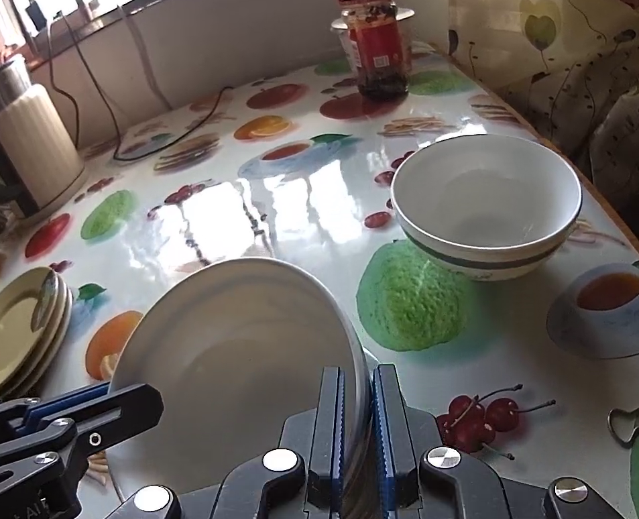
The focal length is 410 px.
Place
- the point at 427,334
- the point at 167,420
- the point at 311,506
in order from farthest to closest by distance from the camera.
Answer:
1. the point at 427,334
2. the point at 167,420
3. the point at 311,506

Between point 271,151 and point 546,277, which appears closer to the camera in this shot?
point 546,277

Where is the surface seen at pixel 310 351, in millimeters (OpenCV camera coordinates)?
(-4, 36, 157)

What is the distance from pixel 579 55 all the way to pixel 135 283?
59.5 cm

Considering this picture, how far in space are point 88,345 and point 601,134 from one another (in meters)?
0.632

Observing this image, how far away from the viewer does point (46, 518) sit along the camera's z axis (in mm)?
68

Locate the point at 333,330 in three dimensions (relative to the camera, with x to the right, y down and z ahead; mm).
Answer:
(5, 25, 146)

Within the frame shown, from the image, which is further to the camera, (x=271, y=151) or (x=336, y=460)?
(x=271, y=151)

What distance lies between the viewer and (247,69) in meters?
0.665

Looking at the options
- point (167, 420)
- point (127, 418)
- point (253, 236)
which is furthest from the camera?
point (253, 236)

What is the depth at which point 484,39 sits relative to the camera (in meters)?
0.512

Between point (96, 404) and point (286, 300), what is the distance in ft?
0.276

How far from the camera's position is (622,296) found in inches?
7.96

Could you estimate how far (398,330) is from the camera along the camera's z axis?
237mm

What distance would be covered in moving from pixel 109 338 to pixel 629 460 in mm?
356

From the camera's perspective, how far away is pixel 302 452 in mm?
84

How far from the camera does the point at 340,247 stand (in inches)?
11.81

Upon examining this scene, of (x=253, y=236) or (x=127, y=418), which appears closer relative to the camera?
(x=127, y=418)

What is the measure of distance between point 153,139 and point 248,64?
212mm

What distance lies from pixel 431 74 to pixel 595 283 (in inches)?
15.51

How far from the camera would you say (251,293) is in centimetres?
16.7

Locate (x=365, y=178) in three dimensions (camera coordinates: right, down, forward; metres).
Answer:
(0.040, -0.072, 0.357)

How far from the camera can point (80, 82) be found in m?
0.635
